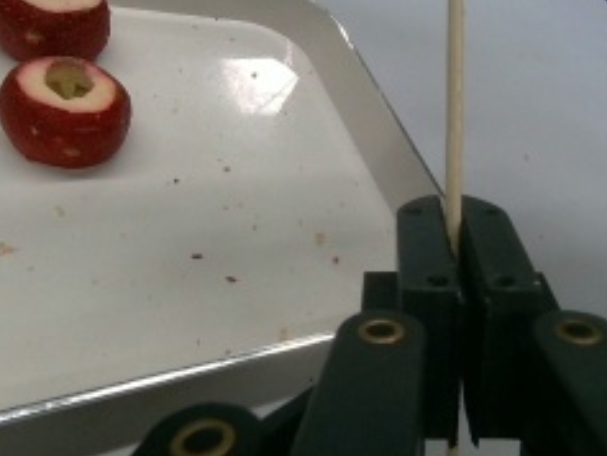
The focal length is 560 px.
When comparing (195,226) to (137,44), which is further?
(137,44)

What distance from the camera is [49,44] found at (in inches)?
6.37

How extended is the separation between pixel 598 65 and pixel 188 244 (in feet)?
1.016

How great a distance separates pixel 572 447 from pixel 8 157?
144mm

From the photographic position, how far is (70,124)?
0.463 feet

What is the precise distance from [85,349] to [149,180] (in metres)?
0.050

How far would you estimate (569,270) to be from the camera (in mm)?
199

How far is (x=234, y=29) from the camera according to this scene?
0.707ft

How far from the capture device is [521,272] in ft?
0.240

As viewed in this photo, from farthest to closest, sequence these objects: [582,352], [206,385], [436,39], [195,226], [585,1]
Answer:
1. [585,1]
2. [436,39]
3. [195,226]
4. [206,385]
5. [582,352]

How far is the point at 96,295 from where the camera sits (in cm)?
13.5

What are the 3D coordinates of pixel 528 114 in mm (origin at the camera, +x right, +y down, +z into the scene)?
(112, -57, 262)

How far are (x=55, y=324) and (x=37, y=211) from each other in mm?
30

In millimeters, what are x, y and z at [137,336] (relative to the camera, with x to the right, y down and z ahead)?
(-36, 24, 132)

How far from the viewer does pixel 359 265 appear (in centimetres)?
16.4

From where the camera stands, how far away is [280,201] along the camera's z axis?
170mm

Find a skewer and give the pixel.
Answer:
(457,60)

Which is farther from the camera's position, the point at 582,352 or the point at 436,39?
the point at 436,39
